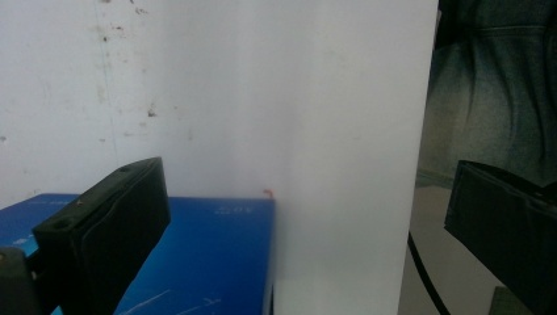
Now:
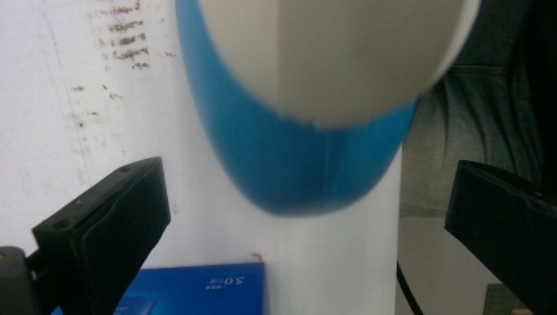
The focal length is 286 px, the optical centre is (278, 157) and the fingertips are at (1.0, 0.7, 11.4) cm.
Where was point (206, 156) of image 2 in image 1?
[227, 82]
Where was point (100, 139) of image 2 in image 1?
[122, 56]
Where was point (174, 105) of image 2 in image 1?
[198, 25]
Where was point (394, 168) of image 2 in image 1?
[415, 122]
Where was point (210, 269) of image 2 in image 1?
[220, 201]
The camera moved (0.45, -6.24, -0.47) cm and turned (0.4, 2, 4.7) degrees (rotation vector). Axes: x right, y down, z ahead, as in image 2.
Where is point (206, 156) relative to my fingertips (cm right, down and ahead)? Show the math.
Same point in image 1: (227, 82)
Lens distortion: small
Without the rotation = (227, 82) rotated by (-0.4, -2, -4.7) degrees = (211, 88)
Parallax in y = 88 − 156 = -68 px
Pixels from centre = 88 − 157 = -69 px
Depth = (focal length × move down − pixels from centre × move ahead) / parallax = (286 × (-6.24) − (-69) × (-0.47)) / (-68) = (-1784.64 − 32.43) / (-68) = -1817.07 / (-68) = 26.7 cm
Right of the camera = (x − centre x) × depth / focal length = (206 − 278) × 26.7 / 286 = -6.7 cm
Down from the camera = (y − centre y) × depth / focal length = (156 − 157) × 26.7 / 286 = -0.1 cm
Offset = (right, down, depth) − fingertips = (-6.7, -0.1, 26.7) − (1.0, 0.7, 11.4) = (-7.7, -0.8, 15.3) cm
Between the fingers? no
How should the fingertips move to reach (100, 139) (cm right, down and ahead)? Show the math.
Same point in image 1: (122, 56)
Lens distortion: small
Without the rotation = (122, 56) rotated by (-0.4, -2, -4.7) degrees = (101, 70)
Parallax in y = 70 − 139 = -69 px
Pixels from centre = 70 − 157 = -87 px
Depth = (focal length × move down − pixels from centre × move ahead) / parallax = (286 × (-6.24) − (-87) × (-0.47)) / (-69) = (-1784.64 − 40.89) / (-69) = -1825.53 / (-69) = 26.5 cm
Right of the camera ≈ -16.7 cm
Down from the camera ≈ -1.7 cm
Offset = (right, down, depth) − fingertips = (-16.7, -1.7, 26.5) − (1.0, 0.7, 11.4) = (-17.7, -2.4, 15.1) cm
Between the fingers? no
